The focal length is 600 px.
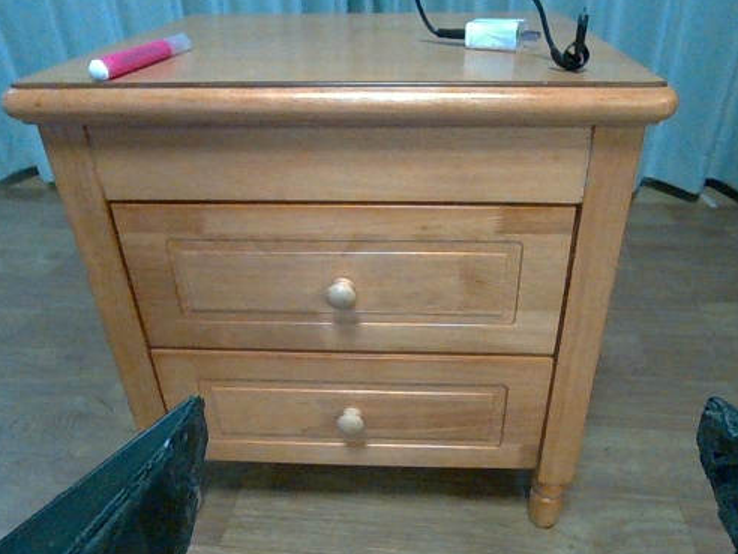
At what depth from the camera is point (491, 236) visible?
1.556ft

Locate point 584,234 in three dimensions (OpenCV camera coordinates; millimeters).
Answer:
(171, -33, 467)

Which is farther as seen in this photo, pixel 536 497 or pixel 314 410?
pixel 536 497

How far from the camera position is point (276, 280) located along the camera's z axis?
1.676 ft

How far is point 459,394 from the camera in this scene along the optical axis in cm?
56.2

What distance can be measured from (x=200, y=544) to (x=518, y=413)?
385 mm

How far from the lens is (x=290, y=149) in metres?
0.45

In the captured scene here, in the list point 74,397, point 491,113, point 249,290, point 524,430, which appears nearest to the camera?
point 491,113

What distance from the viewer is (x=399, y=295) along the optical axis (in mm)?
509

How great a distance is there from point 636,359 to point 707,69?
2.328ft

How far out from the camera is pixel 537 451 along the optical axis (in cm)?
59.8

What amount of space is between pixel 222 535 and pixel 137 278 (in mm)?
334

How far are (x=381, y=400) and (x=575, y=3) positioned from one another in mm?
1012

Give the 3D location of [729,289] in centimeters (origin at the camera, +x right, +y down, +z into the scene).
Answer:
(66.1, 2.2, 106.3)

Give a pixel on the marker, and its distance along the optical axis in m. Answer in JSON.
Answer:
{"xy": [138, 57], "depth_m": 0.476}

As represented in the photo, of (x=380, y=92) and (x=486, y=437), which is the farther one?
(x=486, y=437)

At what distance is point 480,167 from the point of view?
44.7 cm

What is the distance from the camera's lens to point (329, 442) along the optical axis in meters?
0.61
